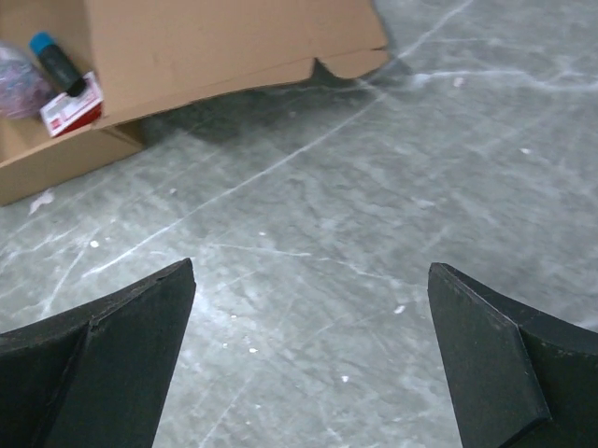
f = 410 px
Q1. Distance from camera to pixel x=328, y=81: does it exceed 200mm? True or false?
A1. true

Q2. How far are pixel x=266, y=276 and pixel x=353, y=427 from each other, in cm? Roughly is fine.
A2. 13cm

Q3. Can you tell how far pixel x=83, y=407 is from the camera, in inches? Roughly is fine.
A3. 3in

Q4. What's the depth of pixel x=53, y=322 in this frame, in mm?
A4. 96mm

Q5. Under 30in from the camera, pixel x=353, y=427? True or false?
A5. true

